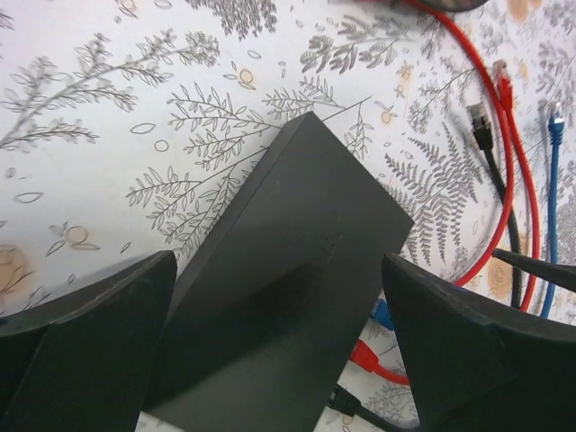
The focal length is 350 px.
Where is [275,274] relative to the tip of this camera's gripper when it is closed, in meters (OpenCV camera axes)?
(-0.001, 0.009, 0.022)

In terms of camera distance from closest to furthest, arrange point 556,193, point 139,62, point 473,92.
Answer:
point 139,62, point 473,92, point 556,193

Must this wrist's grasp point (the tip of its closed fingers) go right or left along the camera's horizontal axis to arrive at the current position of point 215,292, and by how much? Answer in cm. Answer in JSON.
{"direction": "left", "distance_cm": 2.7}

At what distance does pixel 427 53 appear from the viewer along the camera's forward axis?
27.1 centimetres

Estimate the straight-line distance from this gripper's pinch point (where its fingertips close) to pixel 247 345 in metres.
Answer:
0.04

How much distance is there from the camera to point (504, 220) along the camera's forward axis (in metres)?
0.30

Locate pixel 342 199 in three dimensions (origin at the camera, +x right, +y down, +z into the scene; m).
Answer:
(0.033, -0.011, 0.193)

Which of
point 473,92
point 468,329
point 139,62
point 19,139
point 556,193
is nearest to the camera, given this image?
point 468,329

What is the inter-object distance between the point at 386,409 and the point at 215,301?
164mm

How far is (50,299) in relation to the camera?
0.15 meters

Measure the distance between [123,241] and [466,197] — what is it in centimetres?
26.4

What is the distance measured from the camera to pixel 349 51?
23.1 cm

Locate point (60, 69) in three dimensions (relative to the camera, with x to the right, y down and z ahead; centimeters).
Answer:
(-9.4, -6.4, 14.9)

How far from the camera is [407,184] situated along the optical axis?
256mm

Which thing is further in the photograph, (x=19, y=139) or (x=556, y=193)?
(x=556, y=193)

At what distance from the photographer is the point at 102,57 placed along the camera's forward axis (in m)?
0.16

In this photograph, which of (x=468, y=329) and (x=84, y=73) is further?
(x=84, y=73)

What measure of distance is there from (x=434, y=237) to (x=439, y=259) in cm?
1.9

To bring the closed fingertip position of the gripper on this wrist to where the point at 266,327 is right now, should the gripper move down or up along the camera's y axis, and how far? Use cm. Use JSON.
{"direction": "down", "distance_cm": 3.3}

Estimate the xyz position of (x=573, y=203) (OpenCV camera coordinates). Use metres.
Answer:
(0.334, -0.018, 0.398)

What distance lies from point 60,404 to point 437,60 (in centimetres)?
31.3

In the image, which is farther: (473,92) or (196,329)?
(473,92)

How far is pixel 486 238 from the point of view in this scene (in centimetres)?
30.7

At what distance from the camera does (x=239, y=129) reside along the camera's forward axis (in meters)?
0.19

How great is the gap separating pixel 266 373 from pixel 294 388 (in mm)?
19

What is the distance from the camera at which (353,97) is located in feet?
0.76

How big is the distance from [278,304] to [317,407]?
6.1cm
